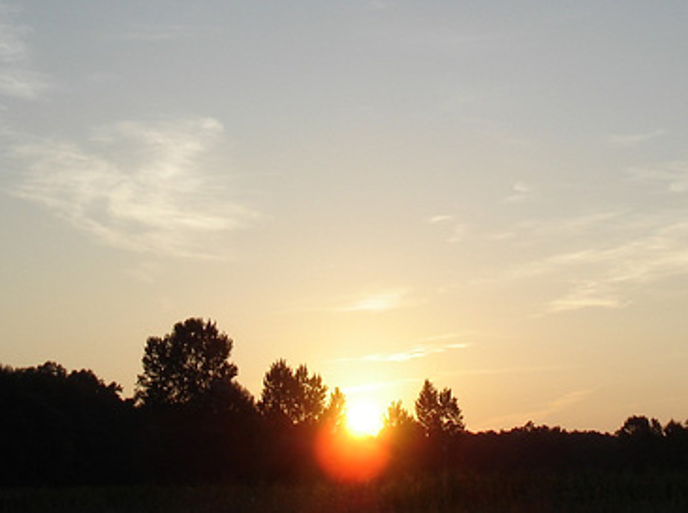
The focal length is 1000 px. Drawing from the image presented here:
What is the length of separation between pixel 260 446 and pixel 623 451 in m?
38.2

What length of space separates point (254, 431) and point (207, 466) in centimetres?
485

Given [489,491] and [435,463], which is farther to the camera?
[435,463]

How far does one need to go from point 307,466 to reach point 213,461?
30.3 feet

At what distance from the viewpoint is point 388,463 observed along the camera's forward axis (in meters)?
50.4

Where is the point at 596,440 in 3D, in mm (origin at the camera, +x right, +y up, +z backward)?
(14456, -10525, -57303)

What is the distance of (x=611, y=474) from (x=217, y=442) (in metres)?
54.5

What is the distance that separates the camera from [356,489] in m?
26.9

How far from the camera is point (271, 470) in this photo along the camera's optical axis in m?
72.4

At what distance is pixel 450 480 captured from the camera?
27727 millimetres

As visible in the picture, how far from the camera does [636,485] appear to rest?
1012 inches

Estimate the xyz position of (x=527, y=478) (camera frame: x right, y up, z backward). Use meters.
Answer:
(5.01, -6.05, -27.46)

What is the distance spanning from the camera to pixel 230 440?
7851 centimetres

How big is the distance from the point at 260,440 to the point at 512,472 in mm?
51378

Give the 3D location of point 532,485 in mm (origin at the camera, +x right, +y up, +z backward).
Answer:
(5011, -6074, -26678)

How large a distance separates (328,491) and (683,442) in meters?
25.9

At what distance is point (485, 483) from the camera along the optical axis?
27.4m

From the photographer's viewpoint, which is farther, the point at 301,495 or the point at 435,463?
the point at 435,463

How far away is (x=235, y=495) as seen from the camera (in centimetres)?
2665

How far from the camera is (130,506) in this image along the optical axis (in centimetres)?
2803
